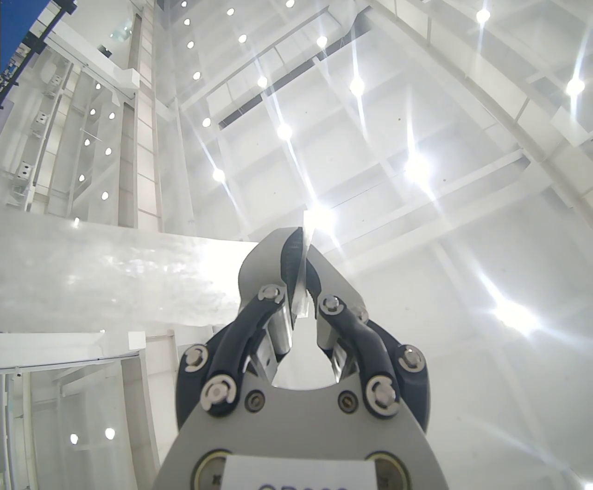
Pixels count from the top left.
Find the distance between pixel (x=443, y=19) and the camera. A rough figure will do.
About 473 cm from the camera.
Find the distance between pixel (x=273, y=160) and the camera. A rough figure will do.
About 653 cm from the camera.
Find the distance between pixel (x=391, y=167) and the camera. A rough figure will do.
About 571 cm from the camera.
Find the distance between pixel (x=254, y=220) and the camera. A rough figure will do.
About 627 cm from the camera.
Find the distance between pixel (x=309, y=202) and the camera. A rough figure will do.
About 615 cm from the camera.
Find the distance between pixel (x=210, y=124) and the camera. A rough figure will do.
About 739 cm from the camera.
